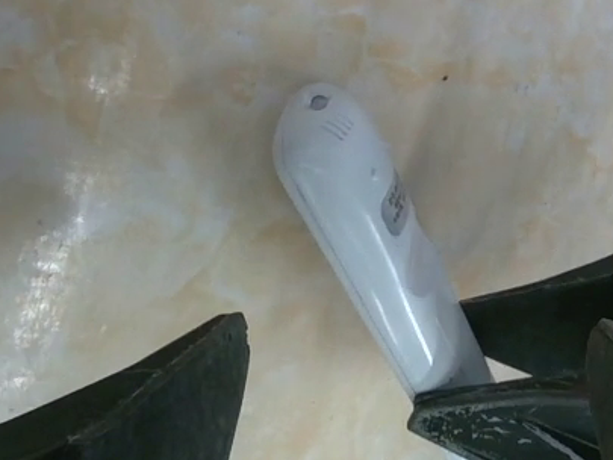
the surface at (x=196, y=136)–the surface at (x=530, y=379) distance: 12.1 centimetres
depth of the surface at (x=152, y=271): 19.5 centimetres
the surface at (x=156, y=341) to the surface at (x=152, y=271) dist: 2.3 centimetres
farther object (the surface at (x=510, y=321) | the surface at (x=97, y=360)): the surface at (x=510, y=321)
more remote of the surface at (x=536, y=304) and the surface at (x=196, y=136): the surface at (x=536, y=304)
